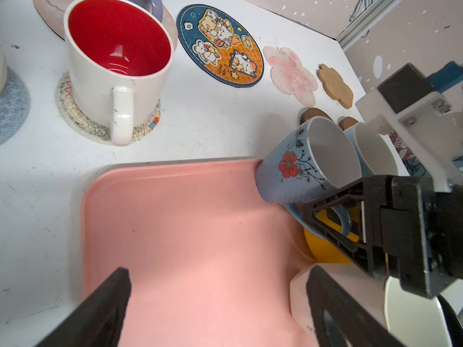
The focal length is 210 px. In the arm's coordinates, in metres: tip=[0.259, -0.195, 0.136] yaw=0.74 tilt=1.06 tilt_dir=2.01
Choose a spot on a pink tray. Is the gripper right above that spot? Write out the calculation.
Pink tray: pixel (211, 247)
Spot straight below the gripper: (153, 278)
Offset right in the image ≈ 0.057 m
Offset up in the image ≈ 0.027 m
Image right, in the arm's axes = (cos(yaw), sin(yaw)) = (cos(0.74), sin(0.74)) = (0.738, 0.674)
Image up, in the arm's axes = (-sin(yaw), cos(yaw)) = (-0.674, 0.738)
Move = offset right × image right + offset up × image up = 0.057 × (0.738, 0.674) + 0.027 × (-0.674, 0.738) = (0.024, 0.058) m
Target = tip + move = (0.259, -0.195) + (0.024, 0.058) = (0.283, -0.137) m
Length of the move = √(0.024² + 0.058²) = 0.063 m
Lined up (within 0.02 m)? 0.063 ≥ 0.02, so no
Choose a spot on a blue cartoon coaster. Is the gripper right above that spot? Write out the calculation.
Blue cartoon coaster: pixel (221, 47)
Spot straight below the gripper: (153, 278)
Offset right in the image ≈ 0.069 m
Offset up in the image ≈ 0.344 m
Image right, in the arm's axes = (cos(yaw), sin(yaw)) = (cos(0.74), sin(0.74)) = (0.738, 0.674)
Image up, in the arm's axes = (-sin(yaw), cos(yaw)) = (-0.674, 0.738)
Move = offset right × image right + offset up × image up = 0.069 × (0.738, 0.674) + 0.344 × (-0.674, 0.738) = (-0.181, 0.300) m
Target = tip + move = (0.259, -0.195) + (-0.181, 0.300) = (0.078, 0.105) m
Length of the move = √((-0.181)² + 0.300²) = 0.350 m
Lined up (within 0.02 m)? 0.350 ≥ 0.02, so no
